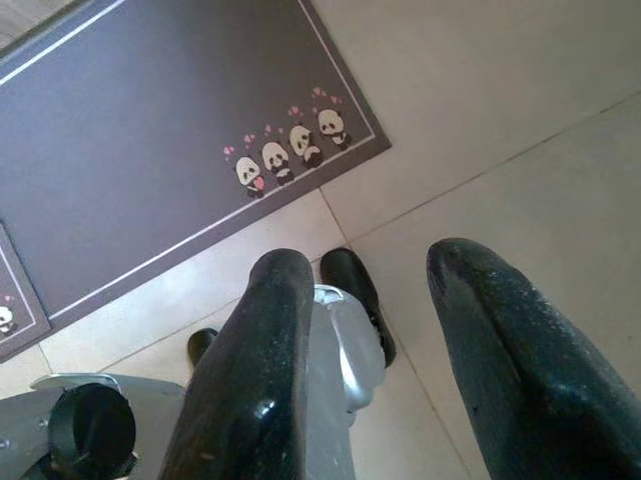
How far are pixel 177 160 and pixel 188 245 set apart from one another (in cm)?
13.9

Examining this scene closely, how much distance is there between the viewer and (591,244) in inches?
23.35

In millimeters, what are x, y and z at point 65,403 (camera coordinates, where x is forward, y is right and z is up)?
(318, -203, -133)

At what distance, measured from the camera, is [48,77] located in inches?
26.40

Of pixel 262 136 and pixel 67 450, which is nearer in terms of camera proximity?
pixel 67 450

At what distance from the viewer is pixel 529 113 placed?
0.601m

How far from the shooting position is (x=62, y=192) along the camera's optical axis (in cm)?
67.2

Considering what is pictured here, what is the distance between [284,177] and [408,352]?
335 mm

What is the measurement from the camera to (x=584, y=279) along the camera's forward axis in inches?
23.39

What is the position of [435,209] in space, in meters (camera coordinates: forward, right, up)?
(0.616, 0.174, 0.040)

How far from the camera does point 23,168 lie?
26.66 inches

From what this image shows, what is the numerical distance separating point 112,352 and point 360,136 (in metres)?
0.540

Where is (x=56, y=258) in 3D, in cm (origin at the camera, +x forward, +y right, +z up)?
(67.4, -44.6, -3.9)

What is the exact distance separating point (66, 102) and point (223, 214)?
12.94 inches

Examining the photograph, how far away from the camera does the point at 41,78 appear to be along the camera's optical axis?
672mm

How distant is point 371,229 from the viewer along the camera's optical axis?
62.8 centimetres

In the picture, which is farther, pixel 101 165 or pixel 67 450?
pixel 101 165

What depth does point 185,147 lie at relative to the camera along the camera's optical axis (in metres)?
0.651

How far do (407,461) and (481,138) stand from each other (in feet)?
1.683

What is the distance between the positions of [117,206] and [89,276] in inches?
5.02
